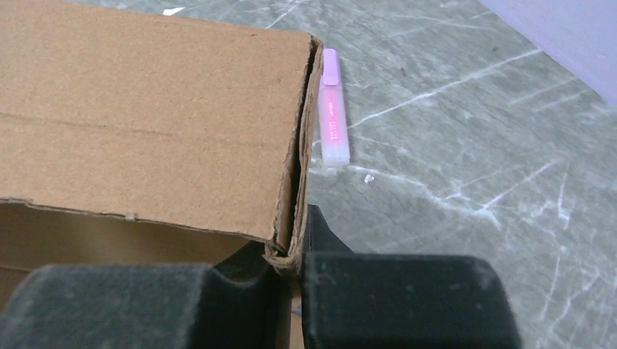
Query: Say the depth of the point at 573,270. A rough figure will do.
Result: 26 centimetres
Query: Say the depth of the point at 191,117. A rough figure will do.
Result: 8 centimetres
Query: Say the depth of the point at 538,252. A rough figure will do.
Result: 26 centimetres
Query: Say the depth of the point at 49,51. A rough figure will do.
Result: 8 centimetres
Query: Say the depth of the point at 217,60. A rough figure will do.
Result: 8 centimetres
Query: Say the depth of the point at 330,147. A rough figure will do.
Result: 27 centimetres
